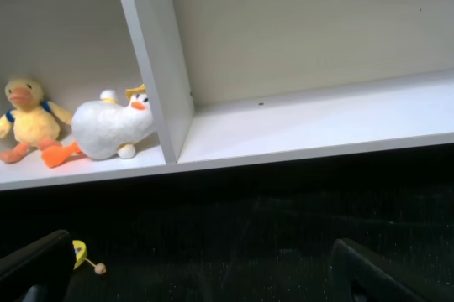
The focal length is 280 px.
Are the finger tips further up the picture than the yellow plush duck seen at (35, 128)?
no

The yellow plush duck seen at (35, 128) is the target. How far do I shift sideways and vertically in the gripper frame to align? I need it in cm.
26.9 cm left, 9.3 cm down

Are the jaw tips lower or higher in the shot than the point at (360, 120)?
lower

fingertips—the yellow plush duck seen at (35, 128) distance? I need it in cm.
approximately 42.3 cm

